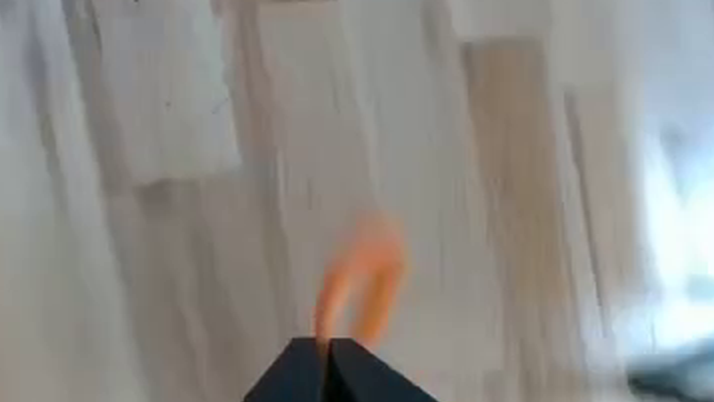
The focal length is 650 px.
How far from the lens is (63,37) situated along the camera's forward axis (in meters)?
0.18

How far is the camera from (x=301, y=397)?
0.08 metres

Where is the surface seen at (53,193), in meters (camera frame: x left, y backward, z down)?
(0.085, -0.173, -0.003)

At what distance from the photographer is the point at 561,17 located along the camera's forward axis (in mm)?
263

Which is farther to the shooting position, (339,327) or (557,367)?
(557,367)

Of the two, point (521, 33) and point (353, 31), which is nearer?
point (353, 31)

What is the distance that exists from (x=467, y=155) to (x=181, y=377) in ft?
0.41

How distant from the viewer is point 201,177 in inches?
7.60

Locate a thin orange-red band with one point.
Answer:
(359, 293)

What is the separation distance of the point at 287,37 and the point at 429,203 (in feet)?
0.24

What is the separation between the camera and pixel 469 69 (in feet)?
0.79

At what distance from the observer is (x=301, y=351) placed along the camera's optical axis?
0.316 ft

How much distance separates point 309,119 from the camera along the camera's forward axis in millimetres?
211

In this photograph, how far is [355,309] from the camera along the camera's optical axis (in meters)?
0.21

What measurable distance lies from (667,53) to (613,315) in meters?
0.11

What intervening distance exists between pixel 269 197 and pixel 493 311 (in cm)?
9.5

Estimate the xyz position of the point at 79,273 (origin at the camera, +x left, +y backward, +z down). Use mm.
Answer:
(78, -174, 20)

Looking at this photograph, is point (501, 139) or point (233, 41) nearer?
point (233, 41)
